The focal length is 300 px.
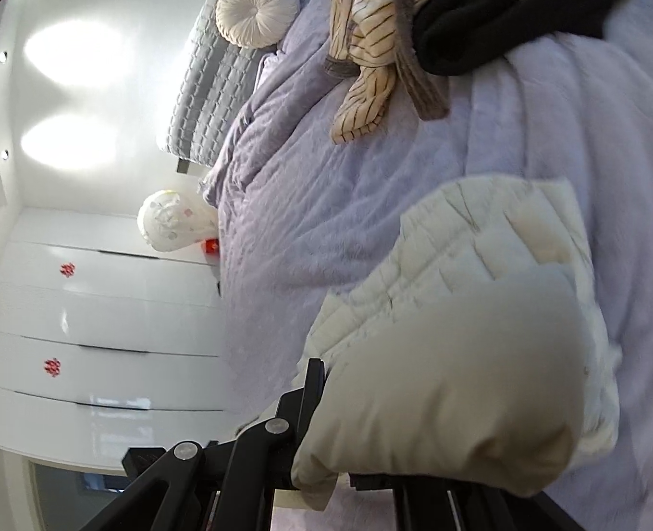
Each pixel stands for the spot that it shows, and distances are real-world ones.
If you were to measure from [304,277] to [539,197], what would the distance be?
45.0 centimetres

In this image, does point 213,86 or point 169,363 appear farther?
point 169,363

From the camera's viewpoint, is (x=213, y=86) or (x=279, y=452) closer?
(x=279, y=452)

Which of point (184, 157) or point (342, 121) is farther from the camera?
point (184, 157)

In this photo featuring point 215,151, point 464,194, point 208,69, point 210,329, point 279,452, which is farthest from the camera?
point 210,329

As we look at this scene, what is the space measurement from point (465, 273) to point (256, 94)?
1078mm

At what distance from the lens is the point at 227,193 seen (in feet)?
4.20

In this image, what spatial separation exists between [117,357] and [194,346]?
552mm

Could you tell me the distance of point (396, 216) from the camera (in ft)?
1.26

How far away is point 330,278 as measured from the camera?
0.50 metres

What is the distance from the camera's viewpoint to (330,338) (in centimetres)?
43.3

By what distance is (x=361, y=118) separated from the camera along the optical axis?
0.43 m

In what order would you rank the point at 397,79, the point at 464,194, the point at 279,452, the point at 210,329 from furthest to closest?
the point at 210,329, the point at 397,79, the point at 464,194, the point at 279,452

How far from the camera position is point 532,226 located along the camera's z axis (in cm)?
19.4

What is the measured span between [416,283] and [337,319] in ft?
0.52

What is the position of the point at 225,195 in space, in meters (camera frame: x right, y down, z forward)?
(-0.465, -0.330, 1.288)

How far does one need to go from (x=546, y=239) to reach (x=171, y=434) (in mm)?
1896

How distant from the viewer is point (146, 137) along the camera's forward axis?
5.010 feet

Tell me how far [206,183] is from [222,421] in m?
1.40

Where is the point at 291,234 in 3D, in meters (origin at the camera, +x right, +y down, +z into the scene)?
(-0.079, -0.072, 0.677)

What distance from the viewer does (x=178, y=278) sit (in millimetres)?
2007

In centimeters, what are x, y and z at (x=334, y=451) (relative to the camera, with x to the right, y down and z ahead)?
(0.2, 4.5, 6.2)

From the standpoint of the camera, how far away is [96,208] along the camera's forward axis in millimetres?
1825
